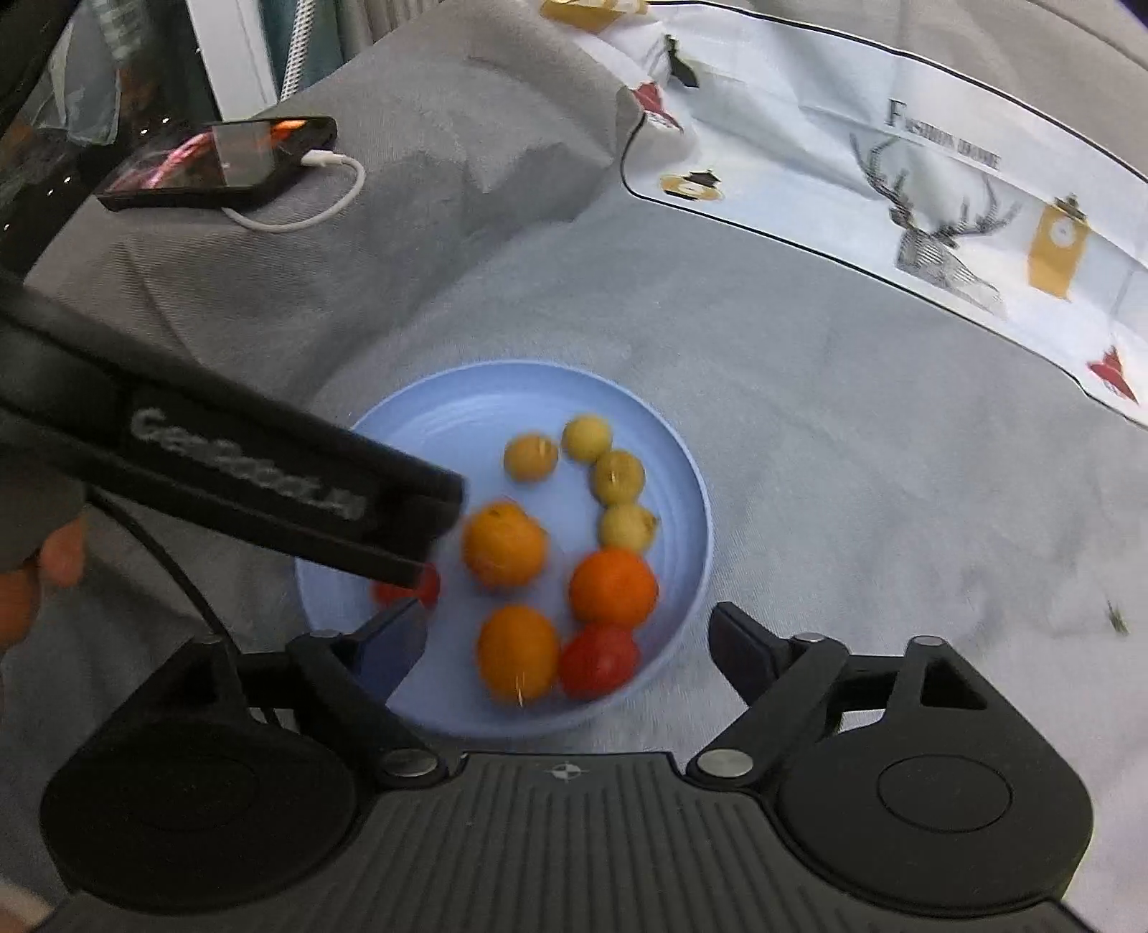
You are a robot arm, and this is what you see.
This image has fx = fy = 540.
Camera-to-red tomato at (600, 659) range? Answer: 19.8cm.
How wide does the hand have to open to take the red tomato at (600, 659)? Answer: 3.3cm.
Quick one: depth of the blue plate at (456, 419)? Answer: 28.9cm.
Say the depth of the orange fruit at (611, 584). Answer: 21.9cm.
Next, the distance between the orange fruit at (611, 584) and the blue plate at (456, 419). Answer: 13.0cm.
